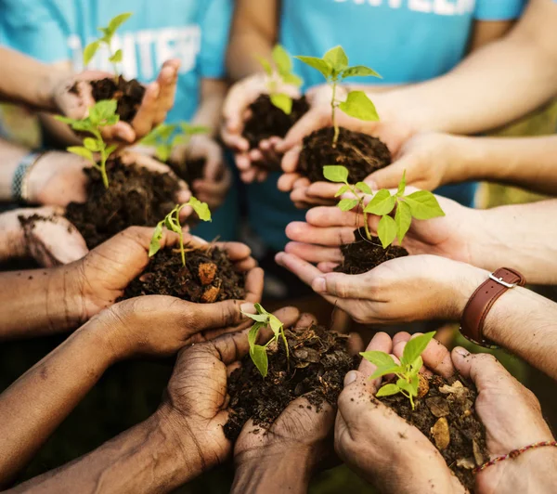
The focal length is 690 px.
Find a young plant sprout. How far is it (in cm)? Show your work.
Position in the image: (385, 205)
Edge pixels: (323, 174), (444, 215)
Size in the image = √((444 − 323)² + (215 − 174)²) = 128 px
Real size ≈ 10.1 cm
Depth = focal length × real size / size in the image = 690 × 10.1 / 128 = 54.4 cm
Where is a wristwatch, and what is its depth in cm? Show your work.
Position in the image: (486, 303)
Edge pixels: (465, 337), (509, 267)
Size in the image = √((509 − 465)² + (337 − 267)²) = 83 px
Real size ≈ 6.6 cm
Depth = focal length × real size / size in the image = 690 × 6.6 / 83 = 54.9 cm
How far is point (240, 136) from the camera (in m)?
0.798
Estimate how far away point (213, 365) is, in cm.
52.0
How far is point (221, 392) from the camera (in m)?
0.516
